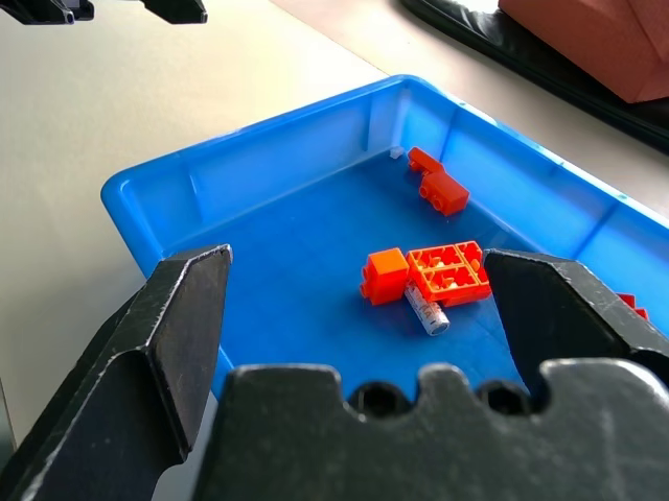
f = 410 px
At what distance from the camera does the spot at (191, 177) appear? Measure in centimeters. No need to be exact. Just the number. 24
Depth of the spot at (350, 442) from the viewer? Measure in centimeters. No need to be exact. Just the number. 5
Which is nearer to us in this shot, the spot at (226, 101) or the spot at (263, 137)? spot at (263, 137)
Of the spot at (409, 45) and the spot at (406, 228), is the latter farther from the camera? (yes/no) no
